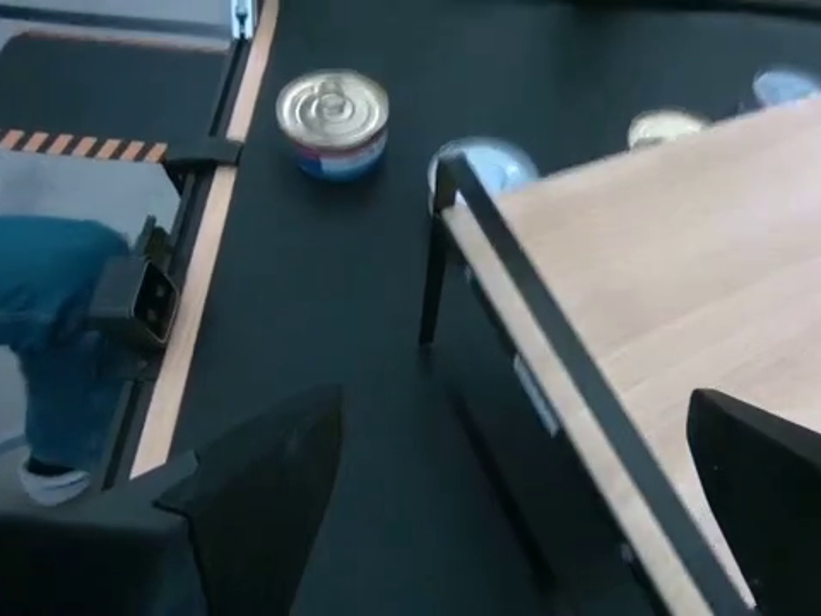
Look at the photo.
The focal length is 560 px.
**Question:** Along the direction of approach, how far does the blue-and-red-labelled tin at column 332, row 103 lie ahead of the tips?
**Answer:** 14.6in

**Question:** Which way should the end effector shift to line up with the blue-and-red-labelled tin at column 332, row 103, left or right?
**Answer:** left

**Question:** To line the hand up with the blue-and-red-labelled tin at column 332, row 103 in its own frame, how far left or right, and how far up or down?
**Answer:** left: 4.7in, then up: 2.2in

